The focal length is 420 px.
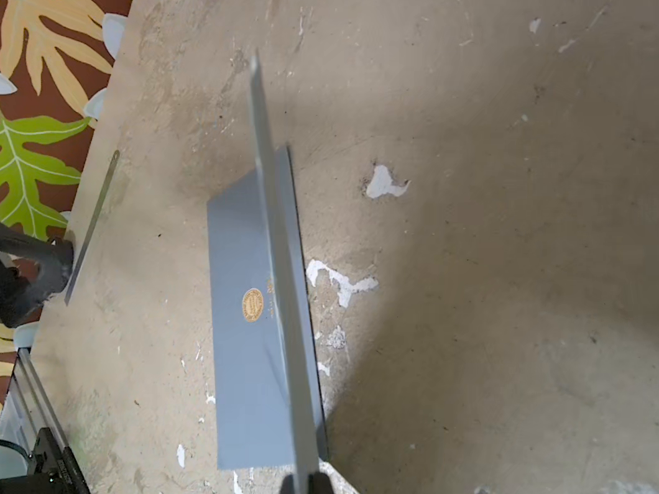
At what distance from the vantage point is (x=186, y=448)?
34.9cm

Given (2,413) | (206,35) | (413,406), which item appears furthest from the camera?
(2,413)

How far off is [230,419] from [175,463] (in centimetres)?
8.6

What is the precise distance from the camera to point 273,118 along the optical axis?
359mm

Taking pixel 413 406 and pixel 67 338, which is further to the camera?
pixel 67 338

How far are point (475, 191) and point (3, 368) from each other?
794mm

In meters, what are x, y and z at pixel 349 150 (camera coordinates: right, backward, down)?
(0.013, -0.297, -0.063)

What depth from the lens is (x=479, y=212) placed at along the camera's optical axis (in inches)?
9.10

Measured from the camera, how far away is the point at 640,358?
178mm

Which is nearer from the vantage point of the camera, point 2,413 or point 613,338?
point 613,338

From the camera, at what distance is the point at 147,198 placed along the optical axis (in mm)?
482

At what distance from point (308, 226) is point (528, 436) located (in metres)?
0.181

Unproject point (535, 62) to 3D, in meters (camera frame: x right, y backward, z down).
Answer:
(0.107, -0.229, -0.090)

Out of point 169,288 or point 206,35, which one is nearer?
point 169,288

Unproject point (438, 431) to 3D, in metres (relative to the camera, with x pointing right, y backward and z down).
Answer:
(0.056, -0.221, 0.090)

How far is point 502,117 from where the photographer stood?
0.768 feet

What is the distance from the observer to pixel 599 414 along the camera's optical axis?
0.596ft

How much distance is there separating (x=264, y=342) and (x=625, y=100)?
0.251 metres

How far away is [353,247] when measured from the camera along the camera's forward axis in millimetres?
279

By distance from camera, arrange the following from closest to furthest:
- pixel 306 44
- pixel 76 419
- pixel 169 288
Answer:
pixel 306 44
pixel 169 288
pixel 76 419

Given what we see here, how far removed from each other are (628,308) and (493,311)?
0.054 meters

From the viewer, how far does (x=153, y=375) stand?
15.82 inches

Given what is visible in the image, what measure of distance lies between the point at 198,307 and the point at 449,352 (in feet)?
0.779
